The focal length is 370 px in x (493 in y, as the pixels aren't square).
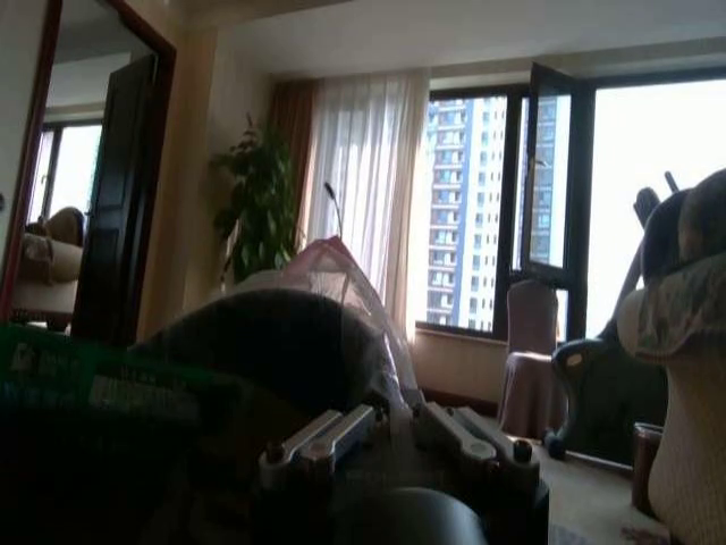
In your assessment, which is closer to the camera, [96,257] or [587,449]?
[587,449]

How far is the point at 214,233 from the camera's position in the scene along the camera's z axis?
3265 mm

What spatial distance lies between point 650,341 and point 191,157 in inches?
127.33

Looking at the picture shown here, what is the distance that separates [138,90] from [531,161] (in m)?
3.43

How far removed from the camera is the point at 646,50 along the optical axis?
2920mm

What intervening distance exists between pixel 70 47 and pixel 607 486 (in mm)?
4863

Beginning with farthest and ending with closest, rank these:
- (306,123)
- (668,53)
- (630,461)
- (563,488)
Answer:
(306,123), (668,53), (630,461), (563,488)

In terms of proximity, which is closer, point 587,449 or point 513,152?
point 587,449

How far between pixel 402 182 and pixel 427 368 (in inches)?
51.80

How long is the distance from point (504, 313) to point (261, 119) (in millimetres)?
2799

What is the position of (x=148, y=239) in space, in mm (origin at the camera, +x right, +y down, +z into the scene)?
(-1836, -254, 3092)

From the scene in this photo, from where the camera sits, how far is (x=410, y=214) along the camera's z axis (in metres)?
3.44

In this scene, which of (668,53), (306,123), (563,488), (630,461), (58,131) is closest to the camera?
(563,488)

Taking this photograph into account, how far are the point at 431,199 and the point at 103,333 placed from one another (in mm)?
2971

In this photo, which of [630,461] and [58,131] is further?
[58,131]

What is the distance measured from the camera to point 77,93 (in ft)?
14.46

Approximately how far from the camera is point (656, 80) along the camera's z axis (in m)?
3.09

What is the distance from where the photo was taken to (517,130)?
11.215ft

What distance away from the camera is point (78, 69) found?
150.15 inches

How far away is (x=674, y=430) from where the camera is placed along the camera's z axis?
3.840 ft

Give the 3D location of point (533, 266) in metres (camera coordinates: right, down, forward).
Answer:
(1.453, -0.085, 3.192)

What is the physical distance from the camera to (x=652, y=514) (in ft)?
4.56

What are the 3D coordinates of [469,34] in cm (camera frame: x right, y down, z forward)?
(83.6, -148.9, 298.4)
